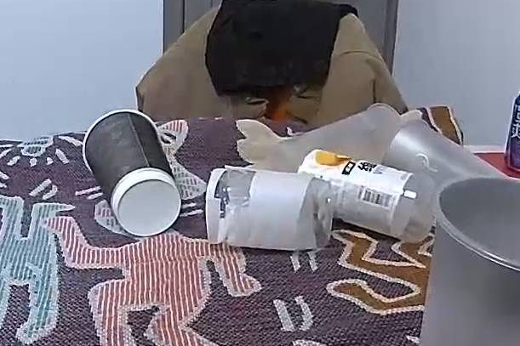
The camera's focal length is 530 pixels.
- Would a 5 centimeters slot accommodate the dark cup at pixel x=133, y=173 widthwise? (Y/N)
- N
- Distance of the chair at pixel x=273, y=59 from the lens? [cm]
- 109.6 centimeters, roughly.
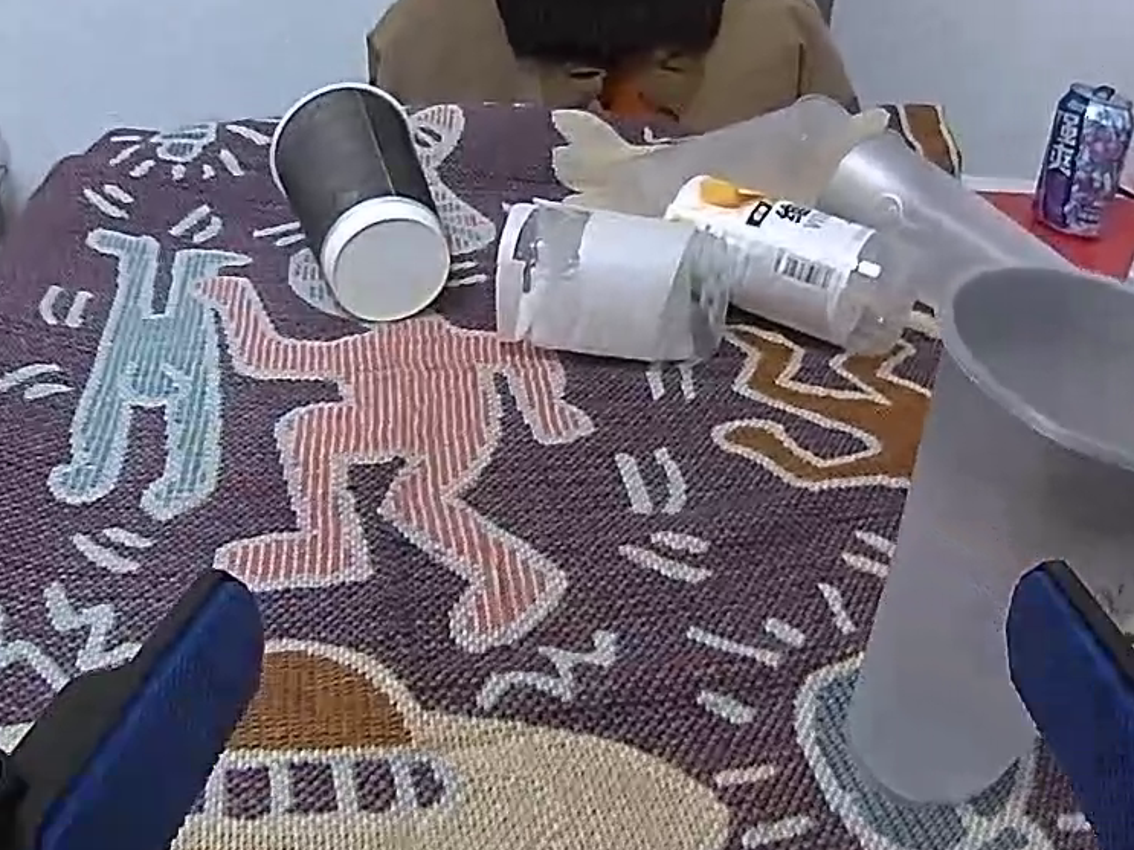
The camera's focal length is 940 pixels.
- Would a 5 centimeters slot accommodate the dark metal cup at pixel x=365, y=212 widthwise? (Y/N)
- N
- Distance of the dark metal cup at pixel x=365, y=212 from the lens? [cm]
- 42.9 centimeters, roughly.
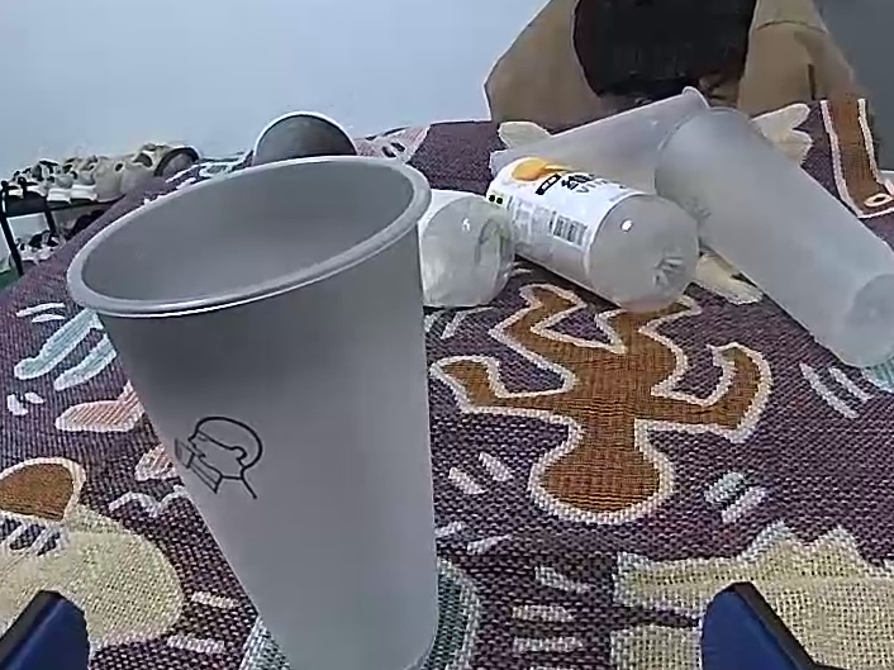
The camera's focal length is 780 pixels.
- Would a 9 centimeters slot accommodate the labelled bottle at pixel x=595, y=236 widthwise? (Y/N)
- Y
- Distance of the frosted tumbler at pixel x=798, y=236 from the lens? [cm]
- 35.0 centimeters, roughly.
